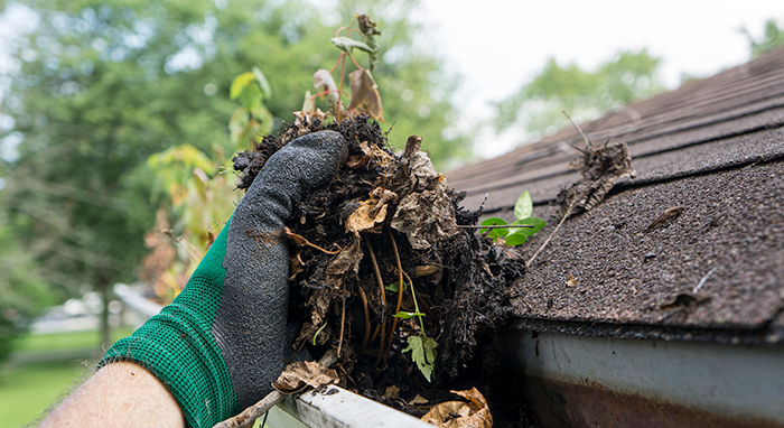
the handful of debris vs the green sprout at (521, 220), which is further away
Answer: The green sprout
Depth estimate for point (300, 225), please. A rough figure will do. Spell it out.
Answer: Thirty-three centimetres
What's the depth of point (618, 167) in this frame? A rough figure will do. Spell it out.
Answer: Forty-one centimetres
Is point (307, 202) more than 66 centimetres from where the picture was taken?
Answer: No
